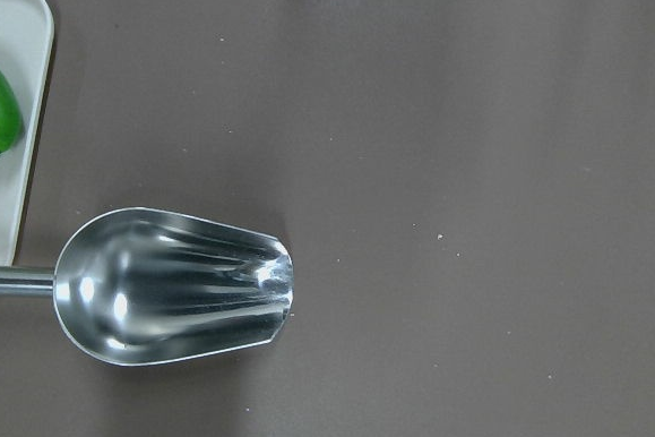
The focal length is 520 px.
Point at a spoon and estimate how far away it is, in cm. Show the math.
Position in the image: (149, 285)
Endpoints: (112, 212), (112, 362)
Apparent size = 362 - 212 = 150 px
True size: about 9.5 cm
Distance from the camera = focal length * true size / apparent size = 520 * 9.5 / 150 = 32.9 cm
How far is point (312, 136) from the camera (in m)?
0.361
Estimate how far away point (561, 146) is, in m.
0.357
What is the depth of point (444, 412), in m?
0.356
